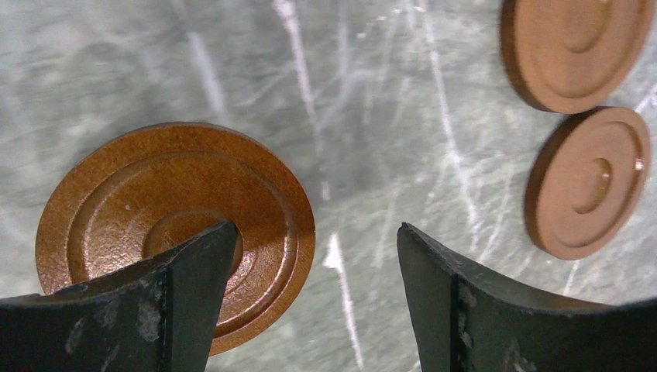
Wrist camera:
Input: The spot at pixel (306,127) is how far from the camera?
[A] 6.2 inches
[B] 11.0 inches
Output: A
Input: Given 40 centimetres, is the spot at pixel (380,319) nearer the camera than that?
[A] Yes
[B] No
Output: A
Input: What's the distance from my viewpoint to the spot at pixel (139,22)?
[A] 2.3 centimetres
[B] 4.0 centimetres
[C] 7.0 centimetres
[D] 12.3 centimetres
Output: D
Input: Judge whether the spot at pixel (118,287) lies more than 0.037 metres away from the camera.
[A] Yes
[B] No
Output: A
